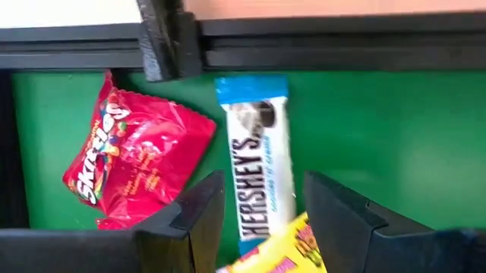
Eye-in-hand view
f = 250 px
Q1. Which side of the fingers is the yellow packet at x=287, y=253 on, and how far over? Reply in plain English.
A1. Taken left-right from the claw, the yellow packet at x=287, y=253 is located 1.1 centimetres right.

